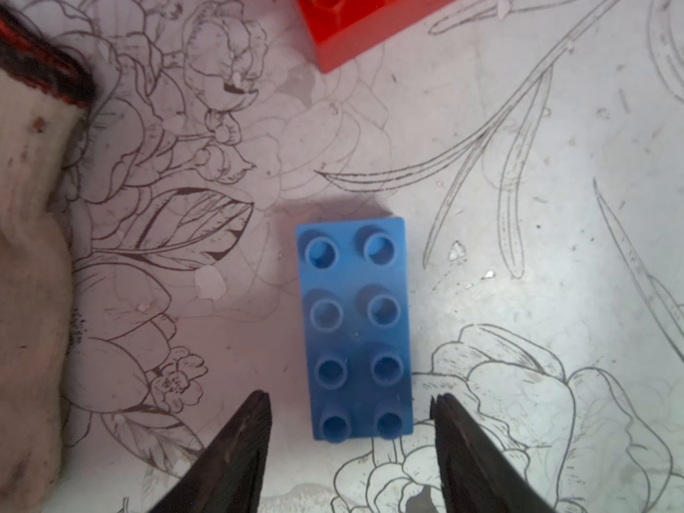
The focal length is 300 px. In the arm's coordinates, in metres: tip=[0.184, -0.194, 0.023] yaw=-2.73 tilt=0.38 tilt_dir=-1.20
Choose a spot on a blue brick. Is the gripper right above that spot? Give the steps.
Blue brick: at (354, 329)
Spot straight below the gripper: (355, 410)
Gap right in the picture: about 0.000 m
Gap up in the picture: about 0.026 m
Picture right, in the arm's axes = (cos(yaw), sin(yaw)) = (cos(-2.73), sin(-2.73)) = (-0.916, -0.400)
Picture up, in the arm's axes = (-sin(yaw), cos(yaw)) = (0.400, -0.916)
Move = gap right * picture right + gap up * picture up = 0.000 * (-0.916, -0.400) + 0.026 * (0.400, -0.916) = (0.010, -0.024) m
Goal = tip + move = (0.184, -0.194) + (0.010, -0.024) = (0.194, -0.218) m
Distance to move = sqrt(0.010^2 + (-0.024)^2) = 0.026 m
Lined up (within 0.02 m)? 0.026 >= 0.02, so no
